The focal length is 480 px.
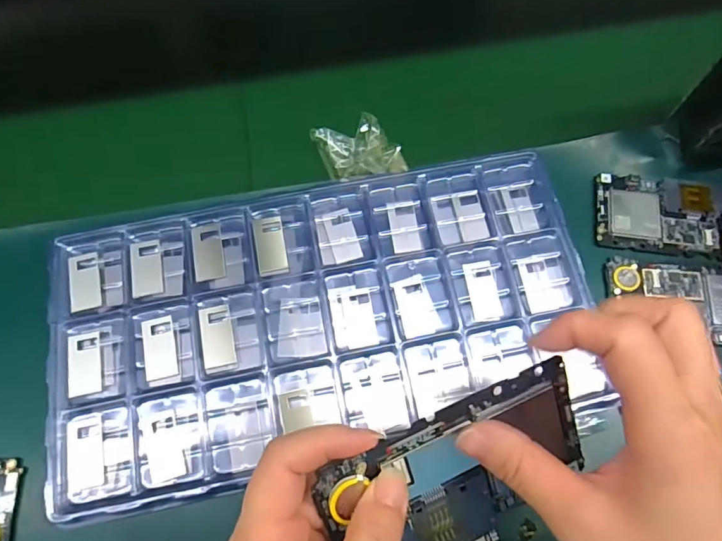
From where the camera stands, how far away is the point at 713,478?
0.153 meters

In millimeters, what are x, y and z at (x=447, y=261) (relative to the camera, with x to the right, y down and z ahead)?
(66, -6, 361)

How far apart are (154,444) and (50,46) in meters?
0.698

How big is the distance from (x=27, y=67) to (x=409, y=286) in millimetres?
739

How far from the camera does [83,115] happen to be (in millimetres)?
839

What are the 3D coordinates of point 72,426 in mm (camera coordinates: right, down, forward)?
(-194, 106, 331)

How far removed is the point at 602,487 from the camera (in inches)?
6.65

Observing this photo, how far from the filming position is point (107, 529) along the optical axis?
1.058ft

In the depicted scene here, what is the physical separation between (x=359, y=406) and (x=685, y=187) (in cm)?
32.6

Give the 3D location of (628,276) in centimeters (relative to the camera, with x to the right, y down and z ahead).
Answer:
(21.1, 0.5, 37.2)

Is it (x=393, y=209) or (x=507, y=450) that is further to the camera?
(x=393, y=209)

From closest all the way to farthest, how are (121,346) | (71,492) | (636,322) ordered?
(636,322) → (71,492) → (121,346)

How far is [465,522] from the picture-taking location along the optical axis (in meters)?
0.220

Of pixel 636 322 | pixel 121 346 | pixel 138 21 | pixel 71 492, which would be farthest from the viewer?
pixel 138 21

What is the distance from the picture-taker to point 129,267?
14.53 inches

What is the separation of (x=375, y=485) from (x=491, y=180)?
0.899 feet

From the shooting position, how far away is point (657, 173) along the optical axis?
1.319ft

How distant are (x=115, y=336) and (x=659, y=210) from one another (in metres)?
0.436

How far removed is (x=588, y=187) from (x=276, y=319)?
0.280 meters

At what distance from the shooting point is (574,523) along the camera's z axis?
0.168m

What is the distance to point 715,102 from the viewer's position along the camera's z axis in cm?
34.9

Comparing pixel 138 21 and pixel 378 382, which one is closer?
pixel 378 382
